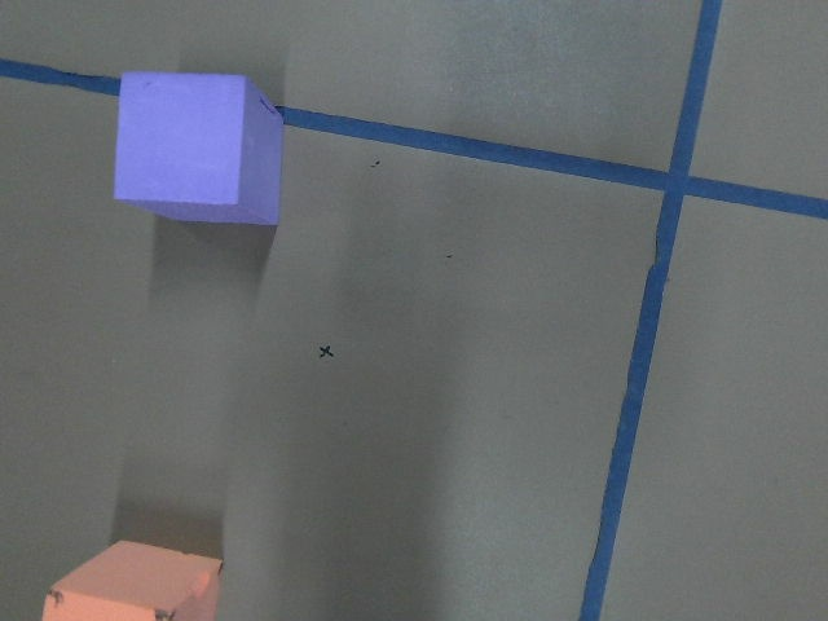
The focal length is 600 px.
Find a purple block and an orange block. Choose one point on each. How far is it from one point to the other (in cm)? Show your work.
Purple block: at (196, 144), depth ≈ 27.1 cm
Orange block: at (131, 589), depth ≈ 28.1 cm
Difference in the image plane ≈ 21.0 cm
Depth difference = 28.1 - 27.1 = 1.0 cm
Distance = √(difference in the image plane² + depth difference²) = √(21.0² + 1.0²) = 21.0 cm
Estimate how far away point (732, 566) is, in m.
0.31
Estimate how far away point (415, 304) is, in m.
0.32
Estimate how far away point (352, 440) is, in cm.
32.3
